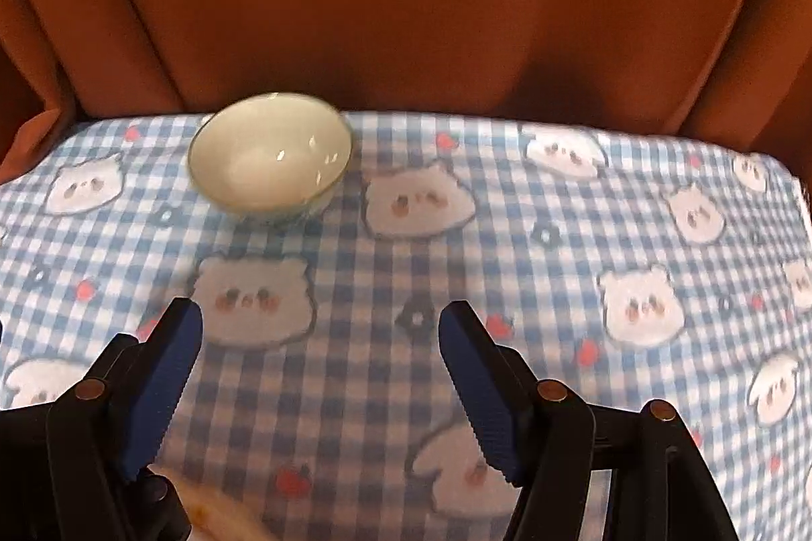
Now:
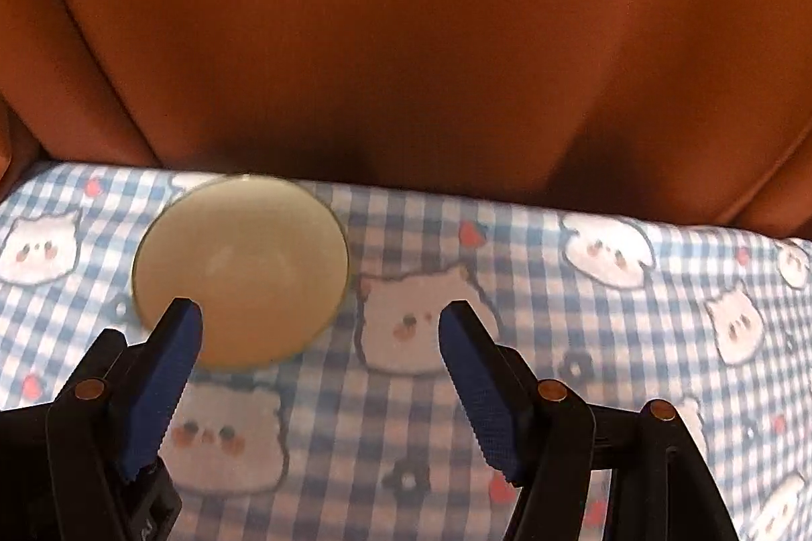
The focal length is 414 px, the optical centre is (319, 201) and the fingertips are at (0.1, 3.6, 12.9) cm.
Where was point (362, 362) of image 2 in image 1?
[369, 232]
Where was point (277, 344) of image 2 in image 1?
[300, 215]
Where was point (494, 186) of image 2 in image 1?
[461, 103]
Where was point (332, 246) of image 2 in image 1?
[338, 138]
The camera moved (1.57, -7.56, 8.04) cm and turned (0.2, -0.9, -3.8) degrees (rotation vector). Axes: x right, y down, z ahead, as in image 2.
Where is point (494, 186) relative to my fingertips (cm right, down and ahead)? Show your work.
Same point in image 1: (461, 103)
Lens distortion: too large to triangulate
Depth ≈ 31.8 cm
Right of the camera ≈ 14.4 cm
Down from the camera ≈ -1.2 cm
From the fingertips = (right, down, depth) - fingertips = (14.4, -1.2, 31.8) - (0.1, 3.6, 12.9) = (14.3, -4.8, 18.9) cm
Is that point where the fingertips would close? no
